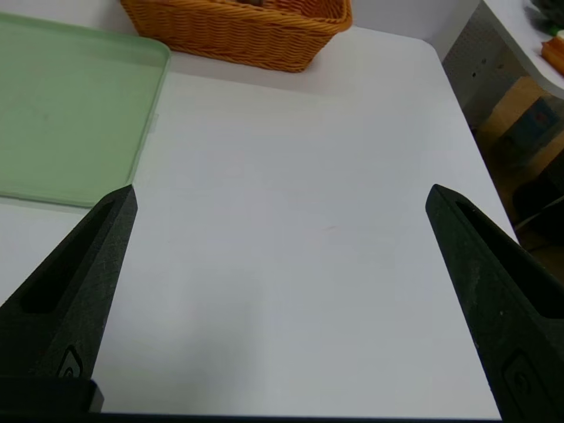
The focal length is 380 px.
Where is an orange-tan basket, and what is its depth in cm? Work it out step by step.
Pixel: (271, 37)
Edges: (142, 36), (332, 36)
Apparent span = 332 − 142 = 190 px
True span ≈ 23.8 cm
Distance = focal length × true span / apparent span = 380 × 23.8 / 190 = 47.6 cm
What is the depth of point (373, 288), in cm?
33.8
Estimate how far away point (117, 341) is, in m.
0.279
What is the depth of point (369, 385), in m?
0.288
